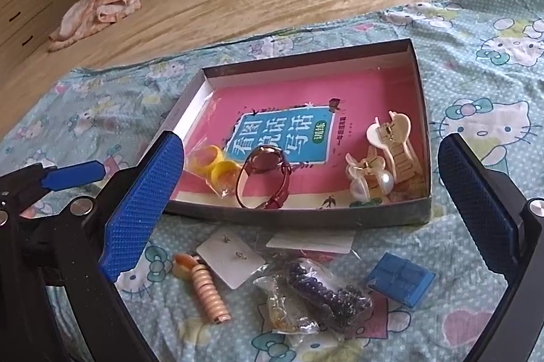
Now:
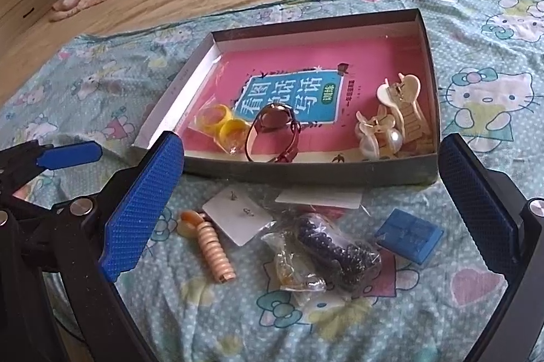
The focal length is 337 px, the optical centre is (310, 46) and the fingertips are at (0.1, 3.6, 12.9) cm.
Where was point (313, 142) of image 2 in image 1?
[304, 183]
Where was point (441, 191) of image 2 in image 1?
[435, 230]
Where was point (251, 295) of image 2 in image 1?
[246, 335]
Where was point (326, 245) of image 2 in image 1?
[317, 290]
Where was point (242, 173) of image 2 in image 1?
[234, 215]
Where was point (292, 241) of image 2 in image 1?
[284, 285]
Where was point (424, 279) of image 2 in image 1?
[415, 322]
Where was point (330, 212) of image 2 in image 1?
[320, 257]
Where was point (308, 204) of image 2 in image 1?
[299, 249]
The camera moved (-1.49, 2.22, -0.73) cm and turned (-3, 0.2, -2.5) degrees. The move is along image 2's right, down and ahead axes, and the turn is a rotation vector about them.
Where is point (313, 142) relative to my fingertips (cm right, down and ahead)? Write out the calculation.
Match in image 1: (304, 183)
Lens distortion: too large to triangulate
Estimated depth ≈ 31.7 cm
Right of the camera ≈ 0.3 cm
Down from the camera ≈ 9.3 cm
From the fingertips = (right, down, depth) - fingertips = (0.3, 9.3, 31.7) - (0.1, 3.6, 12.9) = (0.2, 5.7, 18.8) cm
Is that point where the fingertips would close? no
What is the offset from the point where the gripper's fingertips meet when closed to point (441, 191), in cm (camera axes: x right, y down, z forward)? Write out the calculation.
Match in image 1: (435, 230)
Lens distortion: too large to triangulate
Estimated depth ≈ 24.1 cm
Right of the camera ≈ 10.7 cm
Down from the camera ≈ 11.9 cm
From the fingertips = (right, down, depth) - fingertips = (10.7, 11.9, 24.1) - (0.1, 3.6, 12.9) = (10.6, 8.3, 11.2) cm
Is that point where the fingertips would close? no
